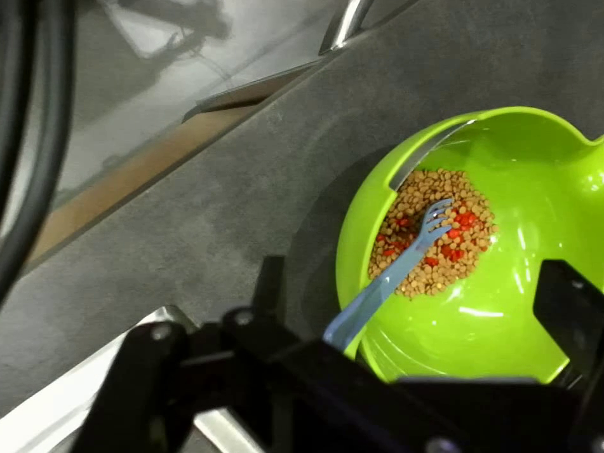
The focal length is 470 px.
Between the point at column 284, row 56 and the point at column 470, row 55, the greater distance from the camera belongs to the point at column 284, row 56.
Checking the point at column 393, row 322 against the point at column 256, row 340, the one with less depth is the point at column 256, row 340.
The distance of the point at column 470, row 55 from the point at column 429, row 229 is about thirteen centimetres.
Looking at the point at column 82, row 279 and the point at column 429, row 229, what sits nearer the lens is the point at column 82, row 279.
